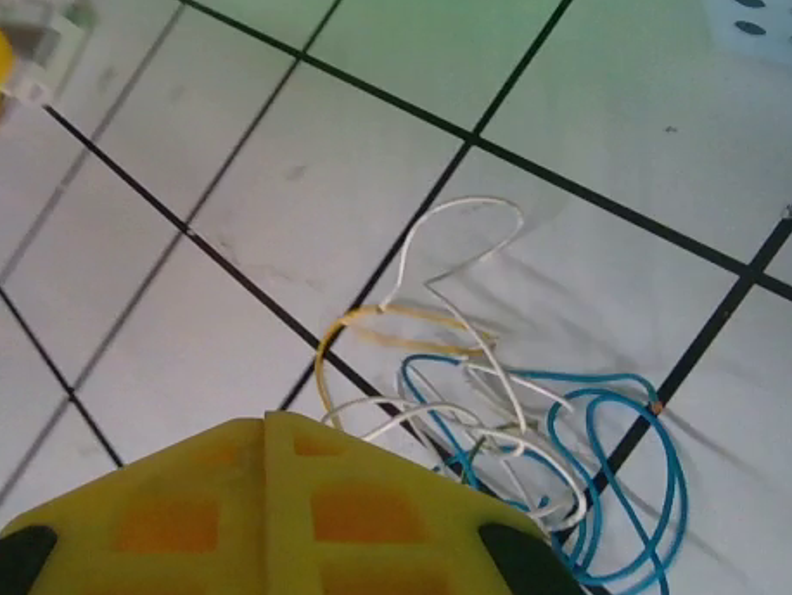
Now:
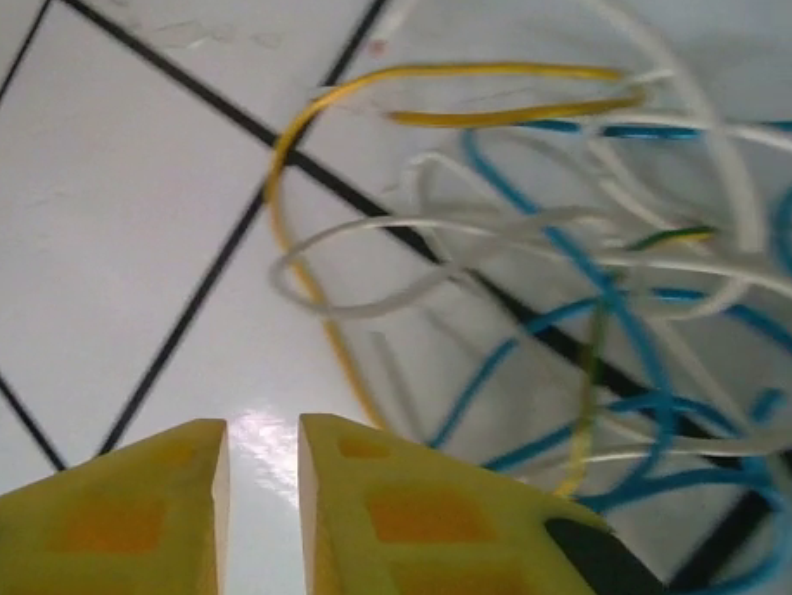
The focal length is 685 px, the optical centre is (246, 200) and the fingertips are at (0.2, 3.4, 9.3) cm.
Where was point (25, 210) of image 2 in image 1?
[154, 366]
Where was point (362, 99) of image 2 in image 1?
[366, 326]
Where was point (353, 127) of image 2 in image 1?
[360, 341]
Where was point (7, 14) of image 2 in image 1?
[151, 237]
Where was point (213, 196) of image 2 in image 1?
[279, 371]
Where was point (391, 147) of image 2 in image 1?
[380, 356]
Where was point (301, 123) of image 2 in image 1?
[331, 335]
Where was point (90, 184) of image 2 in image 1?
[200, 354]
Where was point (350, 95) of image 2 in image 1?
[360, 323]
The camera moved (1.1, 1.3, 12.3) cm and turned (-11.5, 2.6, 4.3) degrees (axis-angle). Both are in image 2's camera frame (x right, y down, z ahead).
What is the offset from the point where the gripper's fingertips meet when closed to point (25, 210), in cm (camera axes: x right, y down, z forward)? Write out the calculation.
Same point in image 1: (154, 366)
Lens distortion: small
Corrected for the turn = (154, 366) rotated by (11.5, -2.6, -4.3) degrees = (133, 233)
Shift in x = 133 - 25 = 108 px
Pixels from centre = 133 - 246 = -113 px
Depth = (focal length · move right - pixels from centre · move ahead) / shift = (685 · 1.1 - (-113) · 12.3) / 108 = (753.5 - (-1389.9)) / 108 = 2143.4 / 108 = 19.8 cm
Right of the camera = (x - centre x) · depth / focal length = (25 - 246) · 19.8 / 685 = -6.4 cm
Down from the camera = (y - centre y) · depth / focal length = (210 - 200) · 19.8 / 685 = 0.3 cm
Offset = (right, down, depth) - fingertips = (-6.4, 0.3, 19.8) - (0.2, 3.4, 9.3) = (-6.6, -3.1, 10.5) cm
If I closed now, would that point be between the fingertips? no
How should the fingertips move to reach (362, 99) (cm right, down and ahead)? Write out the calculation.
Same point in image 1: (366, 326)
Lens distortion: small
Corrected for the turn = (366, 326) rotated by (11.5, -2.6, -4.3) degrees = (336, 179)
Shift in y = 179 - 99 = 80 px
Pixels from centre = 179 - 200 = -21 px
Depth = (focal length · move down - pixels from centre · move ahead) / shift = (685 · 1.3 - (-21) · 12.3) / 80 = (890.5 - (-258.3)) / 80 = 1148.8 / 80 = 14.4 cm
Right of the camera = (x - centre x) · depth / focal length = (362 - 246) · 14.4 / 685 = 2.4 cm
Down from the camera = (y - centre y) · depth / focal length = (99 - 200) · 14.4 / 685 = -2.1 cm
Offset = (right, down, depth) - fingertips = (2.4, -2.1, 14.4) - (0.2, 3.4, 9.3) = (2.2, -5.5, 5.1) cm
If I closed now, would that point be between the fingertips? no
